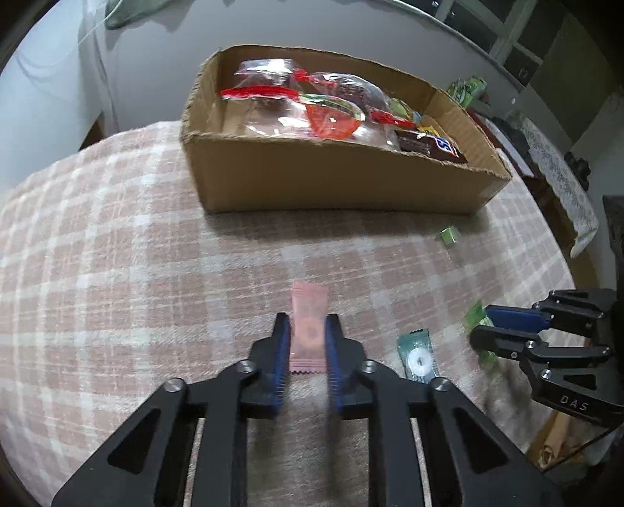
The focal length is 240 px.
range to the point at [200, 124] (cm):
12
depth to the point at [370, 183] (cm):
13
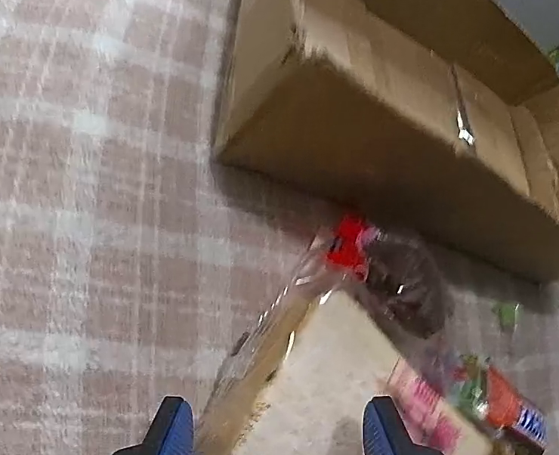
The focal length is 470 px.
range to the point at [182, 350] (cm):
14
depth to the point at [61, 47] (cm):
15
